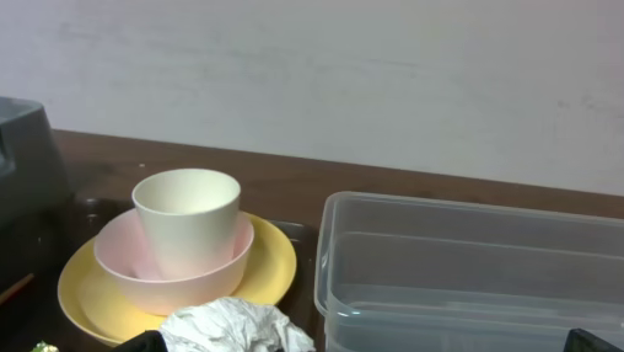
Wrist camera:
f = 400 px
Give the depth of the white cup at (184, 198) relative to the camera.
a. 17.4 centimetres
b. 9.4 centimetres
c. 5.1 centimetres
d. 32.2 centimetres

d. 32.2 centimetres

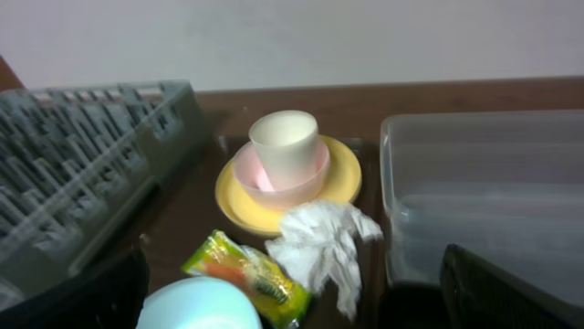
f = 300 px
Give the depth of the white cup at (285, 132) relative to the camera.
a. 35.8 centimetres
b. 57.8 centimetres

a. 35.8 centimetres

